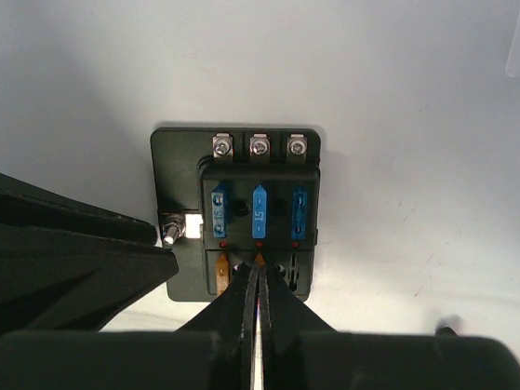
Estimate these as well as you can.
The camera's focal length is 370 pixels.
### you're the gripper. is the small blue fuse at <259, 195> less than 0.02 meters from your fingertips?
no

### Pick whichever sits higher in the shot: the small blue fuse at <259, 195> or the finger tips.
the small blue fuse at <259, 195>

